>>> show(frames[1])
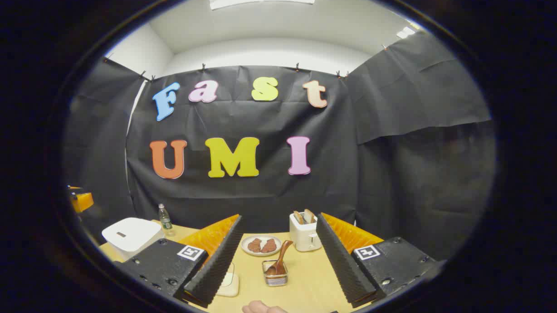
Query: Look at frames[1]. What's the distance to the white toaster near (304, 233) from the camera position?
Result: 53.8 cm.
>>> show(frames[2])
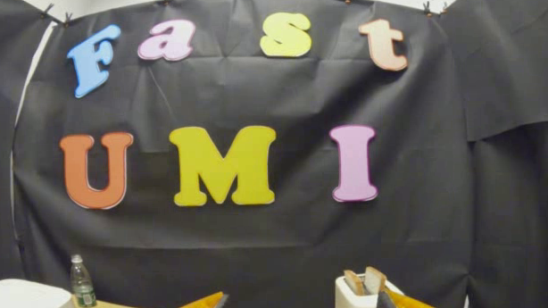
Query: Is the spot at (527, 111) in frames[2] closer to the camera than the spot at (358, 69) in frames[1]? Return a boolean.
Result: True
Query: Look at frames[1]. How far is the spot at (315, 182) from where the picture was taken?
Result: 107.2 cm.
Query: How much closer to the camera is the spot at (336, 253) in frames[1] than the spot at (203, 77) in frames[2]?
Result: 92.5 cm.
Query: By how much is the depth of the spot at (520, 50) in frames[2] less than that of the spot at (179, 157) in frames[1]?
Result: 23.1 cm.
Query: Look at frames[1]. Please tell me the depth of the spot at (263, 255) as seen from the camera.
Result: 51.1 cm.
